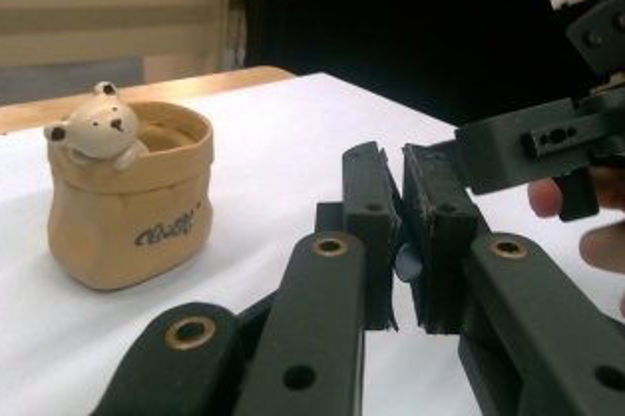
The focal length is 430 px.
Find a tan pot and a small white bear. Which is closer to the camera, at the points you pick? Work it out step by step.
Tan pot: pixel (132, 213), depth ≈ 20.6 cm
Small white bear: pixel (98, 132), depth ≈ 17.7 cm
Comparison: 17.7 < 20.6
Answer: small white bear
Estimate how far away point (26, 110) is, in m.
0.413
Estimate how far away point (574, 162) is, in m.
0.147
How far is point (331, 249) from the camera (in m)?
0.078
